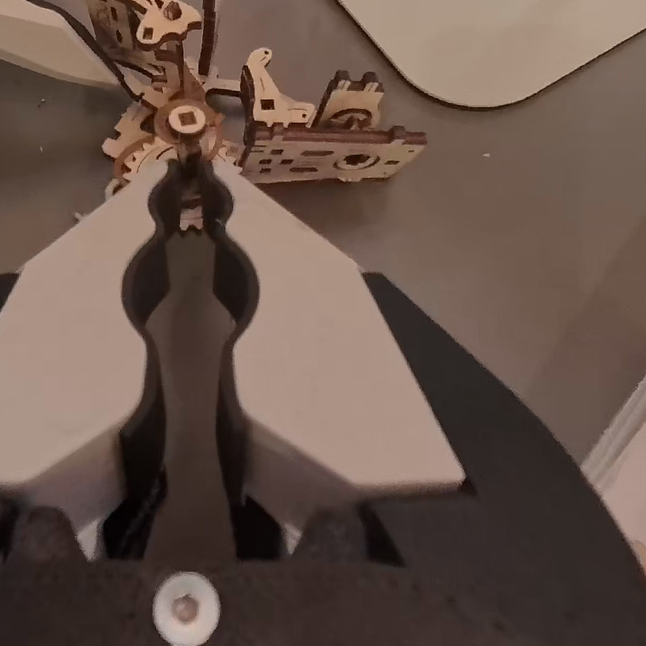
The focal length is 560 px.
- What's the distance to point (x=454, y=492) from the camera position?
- Point (x=454, y=492) lies at roughly 2.9 inches from the camera.
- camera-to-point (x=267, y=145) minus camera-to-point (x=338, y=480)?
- The depth of point (x=267, y=145) minus the depth of point (x=338, y=480) comes out to 3.0 inches.
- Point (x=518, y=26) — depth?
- The distance between the camera and point (x=518, y=26) comes out to 7.8 inches.
